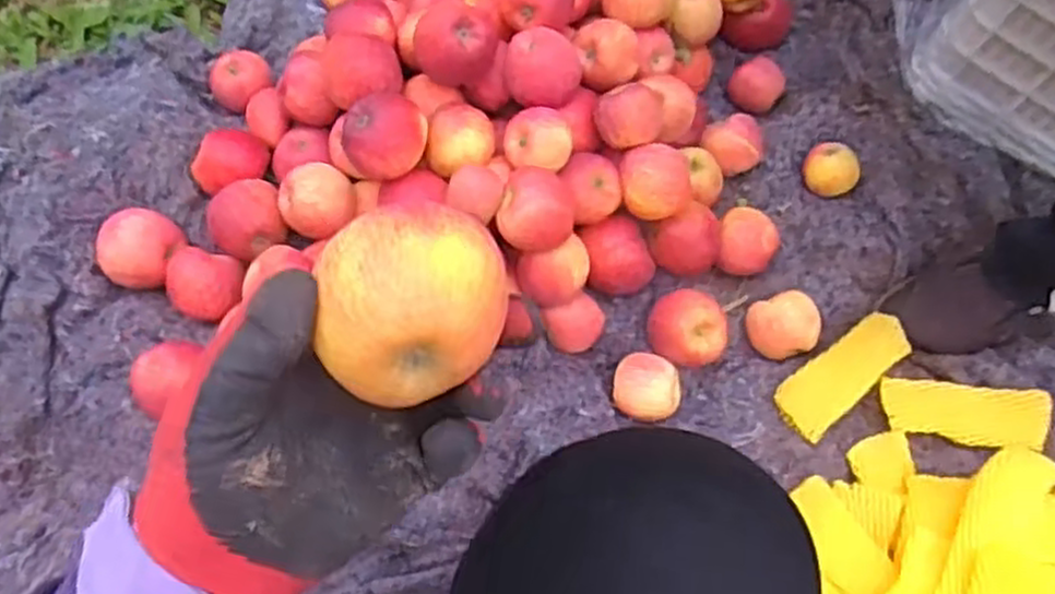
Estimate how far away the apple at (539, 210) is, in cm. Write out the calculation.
Opposite edges: (533, 166), (533, 252)
Real span ≈ 8.5 cm
Span in the image = 252 - 166 = 86 px
Focal length ≈ 850 px
Distance = focal length * real span / span in the image = 850 * 8.5 / 86 = 84.0 cm
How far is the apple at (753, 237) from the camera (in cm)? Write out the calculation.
Opposite edges: (747, 206), (747, 276)
Real span ≈ 7.8 cm
Span in the image = 276 - 206 = 70 px
Distance = focal length * real span / span in the image = 850 * 7.8 / 70 = 94.7 cm
